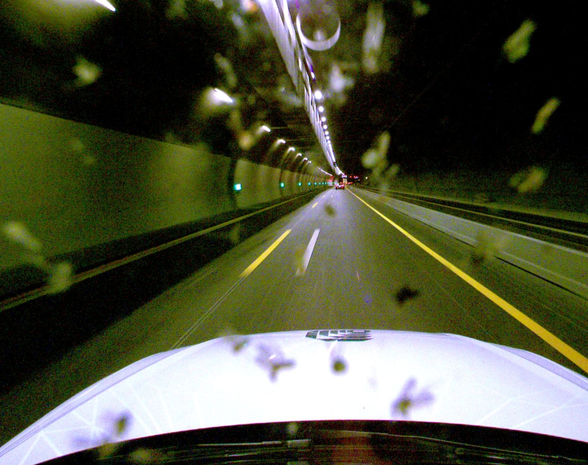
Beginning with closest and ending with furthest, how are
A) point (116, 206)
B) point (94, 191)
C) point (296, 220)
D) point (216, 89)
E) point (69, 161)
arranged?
point (69, 161), point (94, 191), point (116, 206), point (216, 89), point (296, 220)

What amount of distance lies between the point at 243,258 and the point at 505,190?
20.9 m

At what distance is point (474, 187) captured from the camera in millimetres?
28942

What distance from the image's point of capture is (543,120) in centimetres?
1702

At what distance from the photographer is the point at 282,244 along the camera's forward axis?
10.0 metres

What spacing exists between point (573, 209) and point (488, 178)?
1060cm

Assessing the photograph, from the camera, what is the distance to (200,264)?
25.7 ft

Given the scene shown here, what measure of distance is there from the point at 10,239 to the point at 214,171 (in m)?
12.7

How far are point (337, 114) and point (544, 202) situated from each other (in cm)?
2164

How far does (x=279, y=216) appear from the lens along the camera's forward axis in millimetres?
17906

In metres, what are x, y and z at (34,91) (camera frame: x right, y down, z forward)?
(-5.03, -2.75, 7.99)

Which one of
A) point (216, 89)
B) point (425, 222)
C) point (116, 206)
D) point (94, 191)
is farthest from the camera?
point (216, 89)

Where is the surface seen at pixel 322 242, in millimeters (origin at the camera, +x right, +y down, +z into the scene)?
(781, 223, 10044)

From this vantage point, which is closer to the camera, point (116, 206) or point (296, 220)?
point (116, 206)

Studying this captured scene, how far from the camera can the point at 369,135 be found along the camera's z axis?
5238cm

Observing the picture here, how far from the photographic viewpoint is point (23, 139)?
27.1 ft

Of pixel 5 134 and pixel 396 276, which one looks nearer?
pixel 396 276

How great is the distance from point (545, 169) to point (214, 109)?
1626cm

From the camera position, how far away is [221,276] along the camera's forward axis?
261 inches

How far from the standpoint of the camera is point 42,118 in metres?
8.52

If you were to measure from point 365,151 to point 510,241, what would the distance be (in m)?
69.7

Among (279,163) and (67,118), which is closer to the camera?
(67,118)

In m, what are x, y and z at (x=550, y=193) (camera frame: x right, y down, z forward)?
(12.68, -1.81, 18.23)
